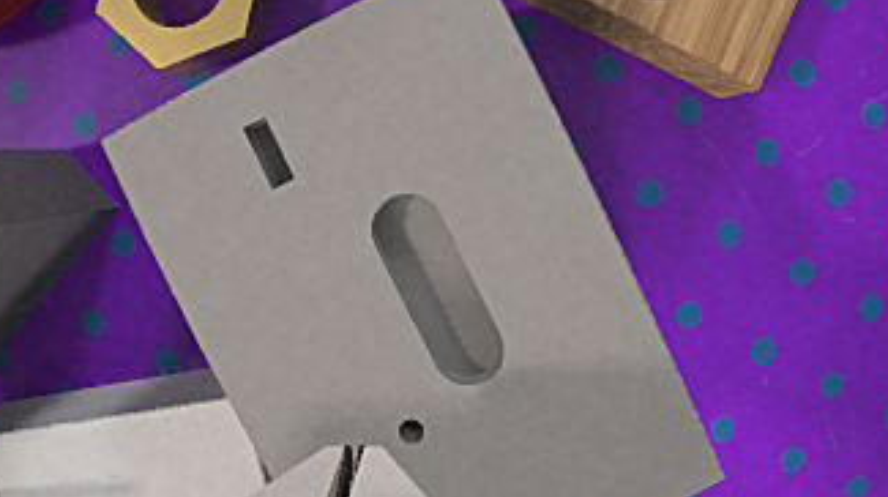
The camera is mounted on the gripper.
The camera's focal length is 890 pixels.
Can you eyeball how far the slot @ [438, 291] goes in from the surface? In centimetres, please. 0.7
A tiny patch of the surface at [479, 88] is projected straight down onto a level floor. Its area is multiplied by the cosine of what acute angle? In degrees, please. 0
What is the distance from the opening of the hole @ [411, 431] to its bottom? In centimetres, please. 0.7
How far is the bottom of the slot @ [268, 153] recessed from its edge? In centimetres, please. 0.7
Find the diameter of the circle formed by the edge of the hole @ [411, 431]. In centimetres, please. 0.4
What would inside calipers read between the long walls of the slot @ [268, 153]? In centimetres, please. 0.4
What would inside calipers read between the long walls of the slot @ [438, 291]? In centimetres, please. 1.2
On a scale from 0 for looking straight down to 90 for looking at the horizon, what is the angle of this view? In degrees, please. 6
